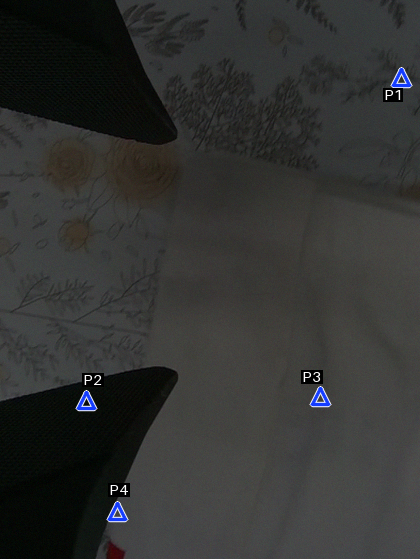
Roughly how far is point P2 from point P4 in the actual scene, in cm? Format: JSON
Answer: {"value_cm": 17.1}
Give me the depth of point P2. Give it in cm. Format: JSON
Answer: {"value_cm": 12.2}
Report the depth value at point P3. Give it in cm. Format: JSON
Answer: {"value_cm": 21.9}
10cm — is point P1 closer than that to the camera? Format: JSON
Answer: {"value": false}
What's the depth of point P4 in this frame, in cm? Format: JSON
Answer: {"value_cm": 25.7}
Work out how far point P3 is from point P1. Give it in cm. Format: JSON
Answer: {"value_cm": 16.1}
